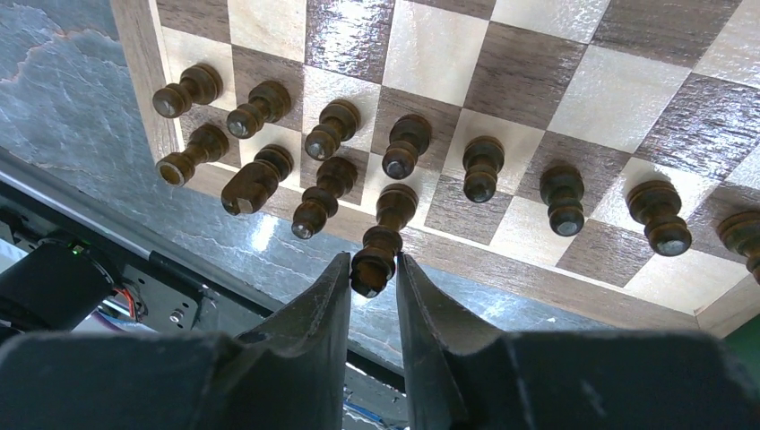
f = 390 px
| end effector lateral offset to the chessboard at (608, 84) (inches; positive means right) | +3.0 |
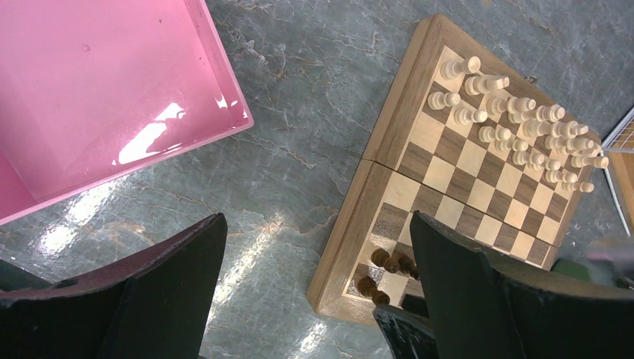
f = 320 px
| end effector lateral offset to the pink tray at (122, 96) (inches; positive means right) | -5.4 |
